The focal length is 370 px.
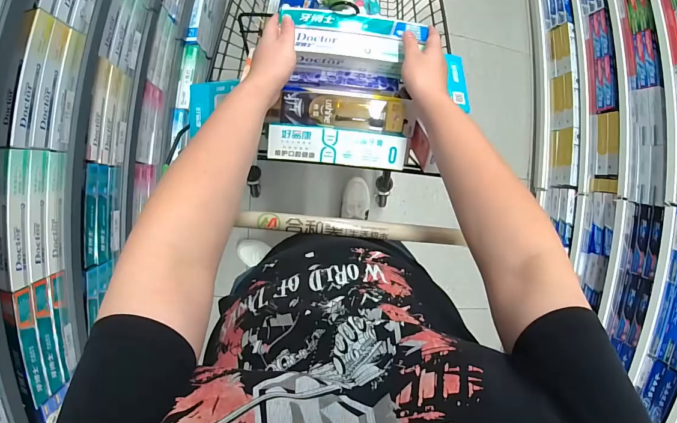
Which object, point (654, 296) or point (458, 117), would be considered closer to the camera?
point (458, 117)

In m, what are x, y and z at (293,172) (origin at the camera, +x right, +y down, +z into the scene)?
(-0.173, -0.153, 1.424)

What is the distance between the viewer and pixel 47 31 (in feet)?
1.393

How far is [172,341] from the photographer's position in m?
0.238

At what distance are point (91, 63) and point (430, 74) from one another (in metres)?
0.644

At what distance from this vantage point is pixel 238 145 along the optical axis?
37.6 cm

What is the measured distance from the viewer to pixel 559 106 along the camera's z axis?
134.5 centimetres

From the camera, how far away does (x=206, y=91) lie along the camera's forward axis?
0.552 m

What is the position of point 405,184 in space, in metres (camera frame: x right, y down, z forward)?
(0.260, -0.105, 1.427)

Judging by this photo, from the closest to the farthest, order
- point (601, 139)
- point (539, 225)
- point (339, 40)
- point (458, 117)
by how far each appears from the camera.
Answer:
point (539, 225), point (458, 117), point (339, 40), point (601, 139)

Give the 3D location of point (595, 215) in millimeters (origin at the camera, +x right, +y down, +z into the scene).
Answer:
(976, -6, 1158)

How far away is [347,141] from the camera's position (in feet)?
1.831

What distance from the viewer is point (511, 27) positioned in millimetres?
1517

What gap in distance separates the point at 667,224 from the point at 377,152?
95.5 centimetres

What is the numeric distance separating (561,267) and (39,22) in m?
0.790

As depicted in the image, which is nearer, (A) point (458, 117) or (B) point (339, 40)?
(A) point (458, 117)

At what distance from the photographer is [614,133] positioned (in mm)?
1059

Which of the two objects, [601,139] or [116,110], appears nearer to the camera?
[116,110]

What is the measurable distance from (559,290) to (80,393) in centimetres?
38.6

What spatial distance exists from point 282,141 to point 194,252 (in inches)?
11.57

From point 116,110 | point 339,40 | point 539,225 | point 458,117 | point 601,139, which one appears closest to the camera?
point 539,225

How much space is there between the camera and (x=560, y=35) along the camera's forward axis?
128.5cm

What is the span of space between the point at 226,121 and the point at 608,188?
1.327 metres
